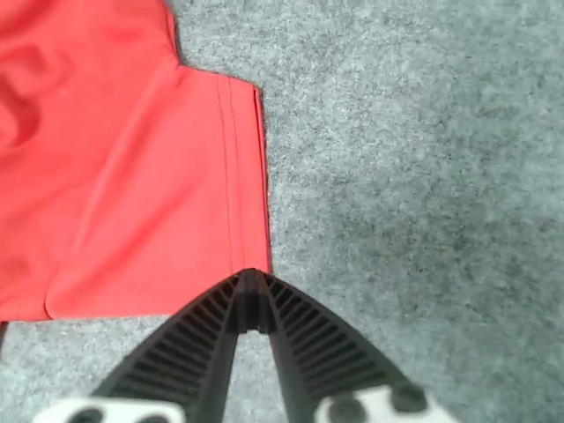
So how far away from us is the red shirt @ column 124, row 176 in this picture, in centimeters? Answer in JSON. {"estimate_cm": 18.9}
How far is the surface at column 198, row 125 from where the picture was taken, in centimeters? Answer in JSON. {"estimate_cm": 18.7}
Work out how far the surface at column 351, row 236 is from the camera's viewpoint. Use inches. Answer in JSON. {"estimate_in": 7.2}
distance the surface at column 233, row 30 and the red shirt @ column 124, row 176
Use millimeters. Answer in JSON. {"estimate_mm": 87}
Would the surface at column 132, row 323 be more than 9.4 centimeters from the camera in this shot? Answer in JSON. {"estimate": true}
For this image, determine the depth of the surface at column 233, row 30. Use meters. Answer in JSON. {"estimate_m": 0.191}
